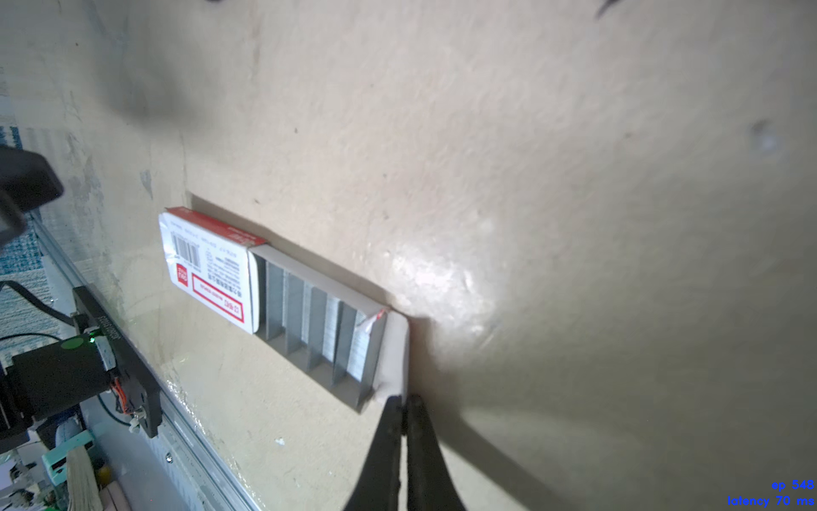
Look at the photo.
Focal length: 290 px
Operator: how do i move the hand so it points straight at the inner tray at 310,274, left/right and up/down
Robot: 3.4 centimeters left, 3.1 centimeters up.
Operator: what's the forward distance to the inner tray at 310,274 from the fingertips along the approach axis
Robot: 3.3 centimeters.
